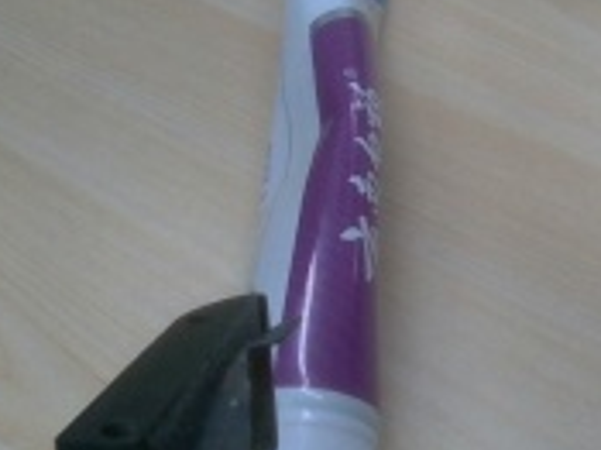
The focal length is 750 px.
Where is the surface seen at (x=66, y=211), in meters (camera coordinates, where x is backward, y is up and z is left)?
(-0.217, 0.003, 0.061)

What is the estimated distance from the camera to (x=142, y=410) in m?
0.07

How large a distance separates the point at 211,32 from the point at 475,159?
102 millimetres

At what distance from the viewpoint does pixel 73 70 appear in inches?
10.07

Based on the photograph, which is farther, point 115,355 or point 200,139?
point 200,139

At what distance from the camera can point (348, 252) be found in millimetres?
151

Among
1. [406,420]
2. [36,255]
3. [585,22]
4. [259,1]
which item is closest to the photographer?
[406,420]

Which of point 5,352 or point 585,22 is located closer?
point 5,352

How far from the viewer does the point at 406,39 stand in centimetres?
24.2

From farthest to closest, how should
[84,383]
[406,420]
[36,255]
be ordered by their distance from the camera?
1. [36,255]
2. [84,383]
3. [406,420]

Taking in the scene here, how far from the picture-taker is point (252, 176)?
0.21 m

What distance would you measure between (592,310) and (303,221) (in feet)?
0.23

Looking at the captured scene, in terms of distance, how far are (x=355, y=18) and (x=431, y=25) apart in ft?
0.19

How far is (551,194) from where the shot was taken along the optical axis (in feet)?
0.63

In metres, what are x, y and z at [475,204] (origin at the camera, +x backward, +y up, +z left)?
(-0.194, 0.006, -0.046)

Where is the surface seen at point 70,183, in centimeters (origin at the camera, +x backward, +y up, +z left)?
(-22.4, 1.1, 6.1)

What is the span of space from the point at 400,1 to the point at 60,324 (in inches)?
5.82

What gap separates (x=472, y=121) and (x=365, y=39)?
0.04 m

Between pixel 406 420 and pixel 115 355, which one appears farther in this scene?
pixel 115 355

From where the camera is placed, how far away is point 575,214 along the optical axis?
186 mm

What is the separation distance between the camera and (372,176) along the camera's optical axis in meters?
0.17

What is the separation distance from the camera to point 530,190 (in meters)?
0.19
